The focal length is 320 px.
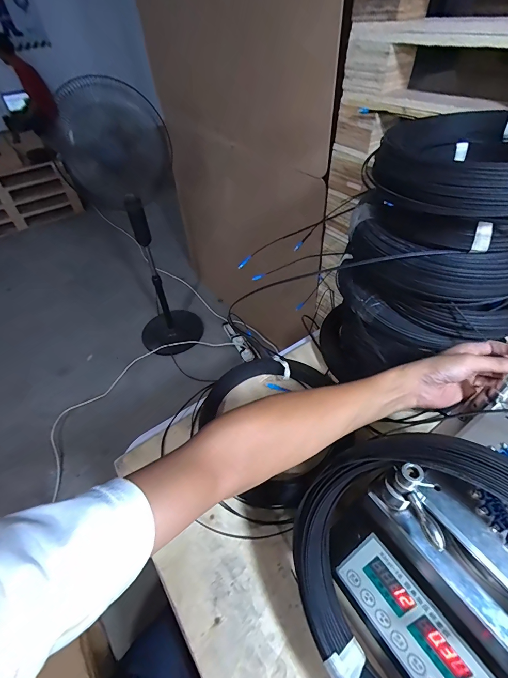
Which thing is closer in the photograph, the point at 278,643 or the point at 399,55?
the point at 278,643

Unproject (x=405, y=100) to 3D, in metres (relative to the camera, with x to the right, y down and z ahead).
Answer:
(0.340, -0.537, 0.720)

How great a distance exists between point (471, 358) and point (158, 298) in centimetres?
177.7

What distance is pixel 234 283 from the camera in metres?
2.025

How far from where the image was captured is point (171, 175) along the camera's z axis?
2138 mm

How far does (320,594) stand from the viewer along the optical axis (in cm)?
37.0

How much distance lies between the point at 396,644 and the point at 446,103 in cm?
91.4

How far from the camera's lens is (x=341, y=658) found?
1.141 ft

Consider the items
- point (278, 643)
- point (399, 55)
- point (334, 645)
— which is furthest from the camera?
point (399, 55)

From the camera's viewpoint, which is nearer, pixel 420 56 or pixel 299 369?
pixel 299 369

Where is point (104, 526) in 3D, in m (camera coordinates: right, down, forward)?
(-0.098, 0.122, 0.208)

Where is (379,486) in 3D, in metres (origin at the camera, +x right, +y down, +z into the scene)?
(0.136, 0.160, 0.347)

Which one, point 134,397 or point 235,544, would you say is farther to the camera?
point 134,397

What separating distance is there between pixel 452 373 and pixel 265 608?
426mm

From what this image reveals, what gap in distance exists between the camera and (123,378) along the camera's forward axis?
5.767 feet

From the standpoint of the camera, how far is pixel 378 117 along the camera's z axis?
30.07 inches

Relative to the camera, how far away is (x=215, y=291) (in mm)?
2197

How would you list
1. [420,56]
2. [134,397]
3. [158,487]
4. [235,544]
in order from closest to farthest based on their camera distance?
[158,487] < [235,544] < [420,56] < [134,397]

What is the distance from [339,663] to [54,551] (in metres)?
0.345

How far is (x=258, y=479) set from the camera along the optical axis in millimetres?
321

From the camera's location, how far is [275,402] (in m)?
0.336

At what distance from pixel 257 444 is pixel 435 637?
0.902 ft

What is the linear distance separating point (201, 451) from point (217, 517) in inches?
13.34
